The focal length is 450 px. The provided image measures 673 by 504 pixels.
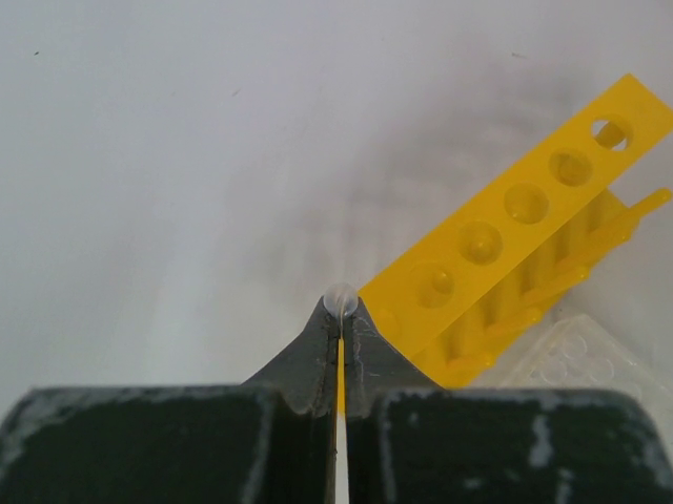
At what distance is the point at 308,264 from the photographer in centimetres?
30.4

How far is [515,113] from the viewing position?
0.337 meters

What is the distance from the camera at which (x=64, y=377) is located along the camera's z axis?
11.19 inches

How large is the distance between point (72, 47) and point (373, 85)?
0.789ft

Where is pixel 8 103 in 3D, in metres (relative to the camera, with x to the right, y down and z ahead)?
(-0.247, -0.113, 0.344)

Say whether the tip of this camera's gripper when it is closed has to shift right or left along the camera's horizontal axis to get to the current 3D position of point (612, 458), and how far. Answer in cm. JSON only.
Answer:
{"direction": "right", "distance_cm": 1.7}

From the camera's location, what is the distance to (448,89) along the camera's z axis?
344mm

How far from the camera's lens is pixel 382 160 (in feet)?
1.071

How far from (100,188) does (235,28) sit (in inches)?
6.47

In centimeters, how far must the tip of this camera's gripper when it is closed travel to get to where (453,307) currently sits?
7.6

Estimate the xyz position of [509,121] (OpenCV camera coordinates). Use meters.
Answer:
(0.130, -0.098, 0.335)

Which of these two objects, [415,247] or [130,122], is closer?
[415,247]

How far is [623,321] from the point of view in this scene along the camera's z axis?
28.9cm

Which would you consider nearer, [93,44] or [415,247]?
[415,247]

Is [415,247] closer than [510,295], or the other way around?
[415,247]

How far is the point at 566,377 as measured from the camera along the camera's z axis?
0.277 metres

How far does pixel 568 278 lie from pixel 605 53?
0.199 m

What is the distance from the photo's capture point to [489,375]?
27.9 centimetres

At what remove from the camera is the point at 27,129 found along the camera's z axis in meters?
0.338

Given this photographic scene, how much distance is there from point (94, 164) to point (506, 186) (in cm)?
28.2

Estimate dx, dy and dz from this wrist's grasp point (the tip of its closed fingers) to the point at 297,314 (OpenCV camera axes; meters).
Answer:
(-0.027, 0.022, 0.145)

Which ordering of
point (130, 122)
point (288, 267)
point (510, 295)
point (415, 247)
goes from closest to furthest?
point (415, 247) < point (510, 295) < point (288, 267) < point (130, 122)

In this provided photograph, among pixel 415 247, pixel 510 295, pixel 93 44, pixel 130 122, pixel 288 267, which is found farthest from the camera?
pixel 93 44

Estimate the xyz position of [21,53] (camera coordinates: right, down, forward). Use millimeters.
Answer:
(-248, -157, 358)

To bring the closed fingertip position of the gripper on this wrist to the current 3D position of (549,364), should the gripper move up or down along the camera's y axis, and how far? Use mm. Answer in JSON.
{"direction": "down", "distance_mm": 53}

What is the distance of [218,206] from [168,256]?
48 mm

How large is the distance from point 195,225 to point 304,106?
12.0cm
